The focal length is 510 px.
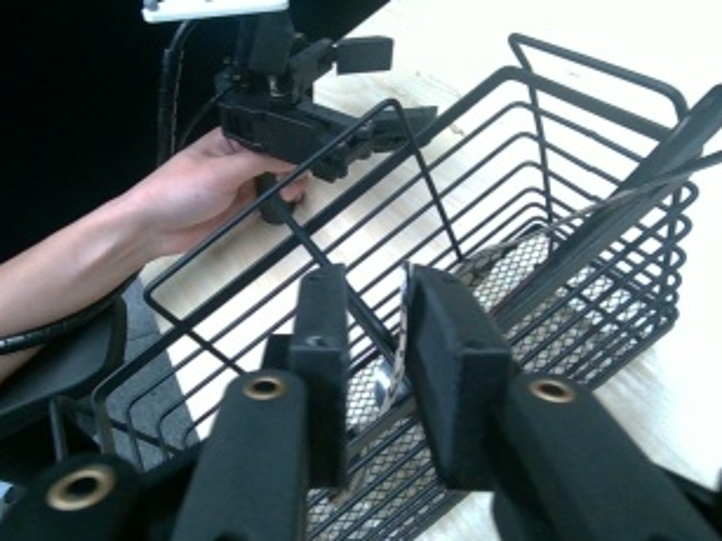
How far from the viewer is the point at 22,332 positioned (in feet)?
1.024

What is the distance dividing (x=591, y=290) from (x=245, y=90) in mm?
216

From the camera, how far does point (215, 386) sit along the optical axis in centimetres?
32.4

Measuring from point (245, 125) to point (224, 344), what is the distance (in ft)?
0.477

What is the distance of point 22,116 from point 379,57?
866 mm

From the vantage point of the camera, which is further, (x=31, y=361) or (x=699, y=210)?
(x=31, y=361)

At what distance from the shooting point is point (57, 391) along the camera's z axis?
31.8 centimetres

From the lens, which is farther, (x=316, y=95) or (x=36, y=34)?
(x=36, y=34)

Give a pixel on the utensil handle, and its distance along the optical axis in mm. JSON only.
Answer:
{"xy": [676, 132], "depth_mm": 143}

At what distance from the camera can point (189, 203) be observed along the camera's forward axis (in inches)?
12.42

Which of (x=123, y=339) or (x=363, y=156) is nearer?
(x=363, y=156)

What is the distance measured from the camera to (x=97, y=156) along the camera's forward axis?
3.423ft

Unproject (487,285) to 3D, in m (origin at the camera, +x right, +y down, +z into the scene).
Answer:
(0.067, 0.008, 0.279)

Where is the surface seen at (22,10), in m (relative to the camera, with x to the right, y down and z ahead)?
(-0.566, -0.435, 0.806)

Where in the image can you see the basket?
(579,128)

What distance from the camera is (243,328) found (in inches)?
13.51

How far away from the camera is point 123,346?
0.344m

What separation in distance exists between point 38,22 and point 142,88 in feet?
0.680

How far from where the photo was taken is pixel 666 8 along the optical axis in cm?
36.0
